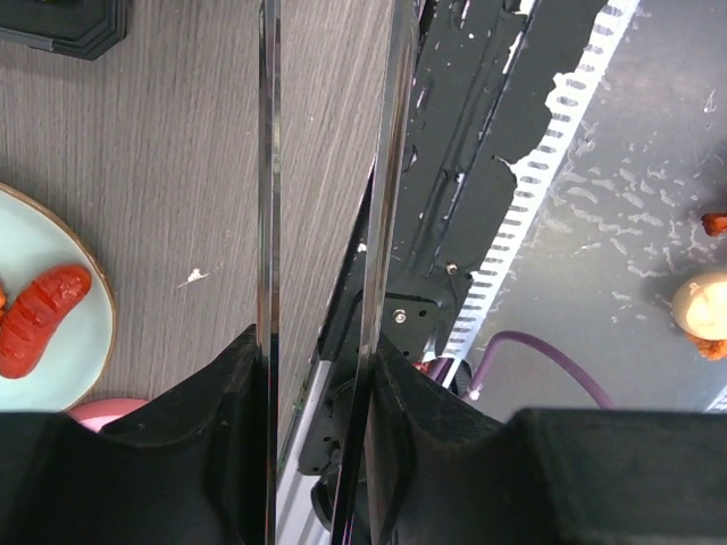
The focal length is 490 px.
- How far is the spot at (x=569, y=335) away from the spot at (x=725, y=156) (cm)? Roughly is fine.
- ~18 cm
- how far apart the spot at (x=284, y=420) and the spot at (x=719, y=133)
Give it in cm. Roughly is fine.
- Looks like 40 cm.
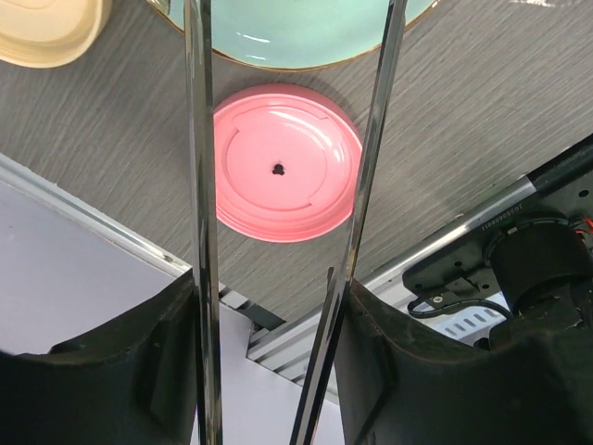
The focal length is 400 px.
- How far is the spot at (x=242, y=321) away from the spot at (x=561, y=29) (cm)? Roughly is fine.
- ~40 cm
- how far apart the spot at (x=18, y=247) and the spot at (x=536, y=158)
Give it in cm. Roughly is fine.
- Looks like 44 cm.
